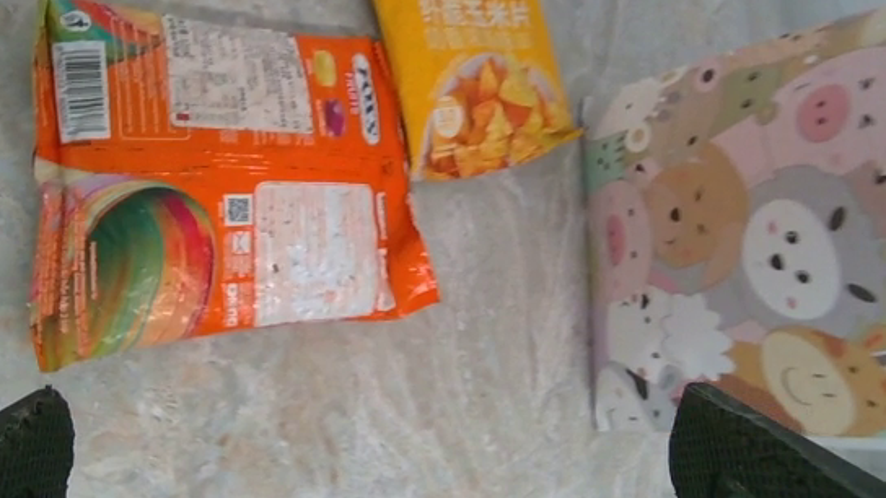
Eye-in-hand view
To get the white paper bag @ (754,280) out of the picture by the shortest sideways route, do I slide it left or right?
right

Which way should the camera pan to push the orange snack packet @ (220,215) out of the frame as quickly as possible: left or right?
right

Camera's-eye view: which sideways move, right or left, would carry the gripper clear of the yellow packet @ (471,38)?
left

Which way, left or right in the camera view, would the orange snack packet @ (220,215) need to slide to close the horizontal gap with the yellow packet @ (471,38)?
right

